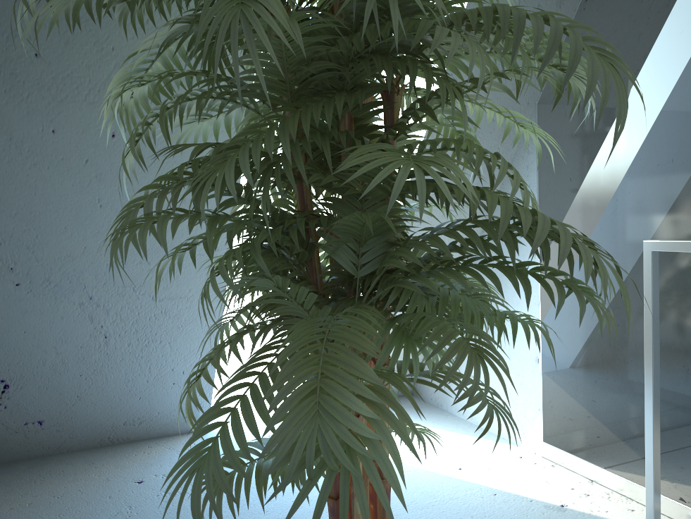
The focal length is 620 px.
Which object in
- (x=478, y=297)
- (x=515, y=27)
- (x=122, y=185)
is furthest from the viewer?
(x=122, y=185)

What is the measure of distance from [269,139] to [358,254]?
262 millimetres

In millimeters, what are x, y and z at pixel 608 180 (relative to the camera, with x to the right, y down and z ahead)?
(871, -263, 2076)

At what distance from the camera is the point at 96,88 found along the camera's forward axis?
5.75 ft

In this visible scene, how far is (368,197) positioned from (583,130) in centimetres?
139

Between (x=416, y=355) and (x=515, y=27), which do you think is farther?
(x=416, y=355)

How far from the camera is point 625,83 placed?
78.3 inches

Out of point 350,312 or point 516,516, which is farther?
point 516,516

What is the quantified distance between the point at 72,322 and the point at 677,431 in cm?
204

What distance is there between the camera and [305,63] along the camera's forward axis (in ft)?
3.43

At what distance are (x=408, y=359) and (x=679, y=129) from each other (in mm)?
1350

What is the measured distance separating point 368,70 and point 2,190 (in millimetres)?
1372

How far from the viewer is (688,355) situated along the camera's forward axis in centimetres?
184

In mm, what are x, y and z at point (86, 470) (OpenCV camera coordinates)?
(-1029, 840, 2481)

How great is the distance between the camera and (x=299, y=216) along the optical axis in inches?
42.5

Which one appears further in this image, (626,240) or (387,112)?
(626,240)

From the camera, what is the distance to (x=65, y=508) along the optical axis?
2148 mm

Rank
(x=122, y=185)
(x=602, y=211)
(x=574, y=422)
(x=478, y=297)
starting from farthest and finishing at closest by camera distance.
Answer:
(x=574, y=422) > (x=602, y=211) > (x=122, y=185) > (x=478, y=297)

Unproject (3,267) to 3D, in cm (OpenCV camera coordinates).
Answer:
(-110, 3, 201)

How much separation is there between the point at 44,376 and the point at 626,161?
2210 millimetres

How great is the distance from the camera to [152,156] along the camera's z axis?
1.95 meters

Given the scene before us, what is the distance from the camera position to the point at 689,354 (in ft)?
6.04

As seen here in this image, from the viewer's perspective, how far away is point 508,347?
2.60 metres
